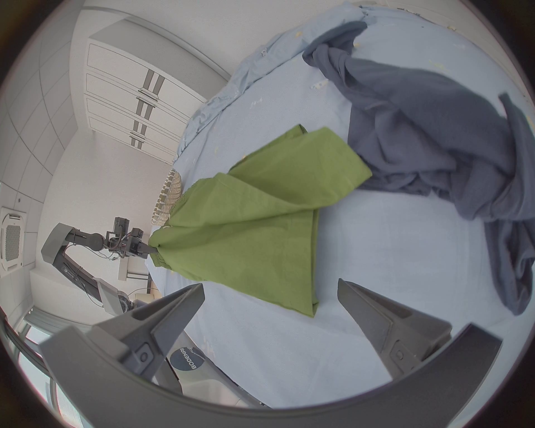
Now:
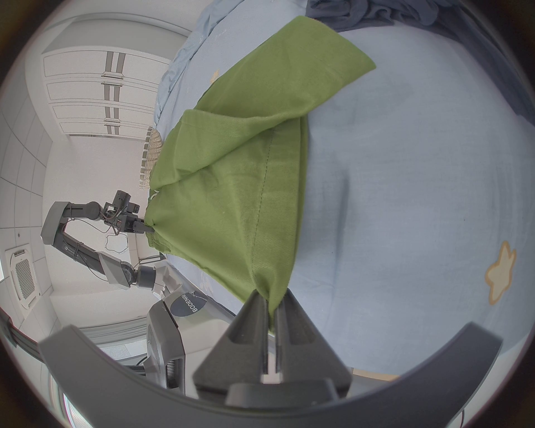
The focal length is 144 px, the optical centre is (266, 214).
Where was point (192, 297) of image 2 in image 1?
[190, 353]
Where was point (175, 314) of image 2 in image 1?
[175, 367]
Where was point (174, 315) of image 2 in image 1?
[174, 366]
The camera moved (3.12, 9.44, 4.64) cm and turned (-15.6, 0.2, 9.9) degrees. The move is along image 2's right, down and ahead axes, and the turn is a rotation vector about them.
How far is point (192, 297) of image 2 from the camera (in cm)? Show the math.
In image 1: (190, 353)
Lens distortion: too large to triangulate
Depth by eye ~ 24.9 cm
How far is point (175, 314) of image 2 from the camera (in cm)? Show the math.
In image 1: (175, 367)
Lens distortion: too large to triangulate
Depth by eye ~ 19.9 cm
